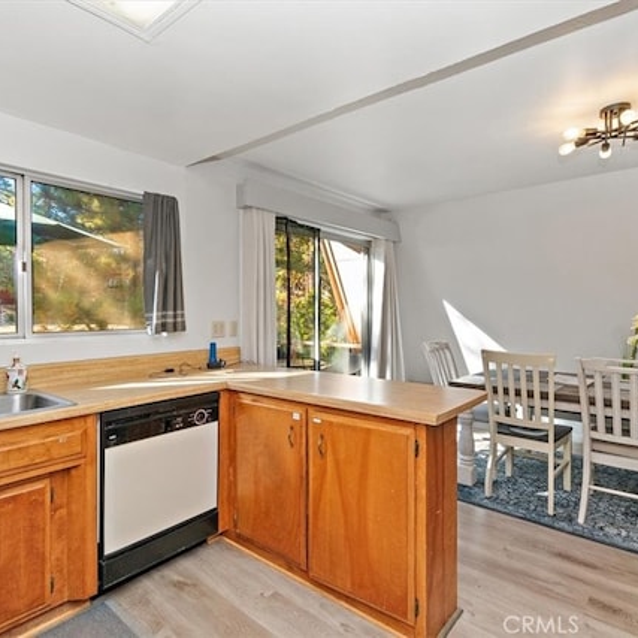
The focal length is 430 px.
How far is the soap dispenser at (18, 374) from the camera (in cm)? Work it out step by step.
Edges: (17, 356), (17, 392)
Actual size ≈ 18.2 cm
Size in the image = 392 − 356 = 36 px
Depth = focal length × actual size / size in the image = 430 × 18.2 / 36 = 217.4 cm
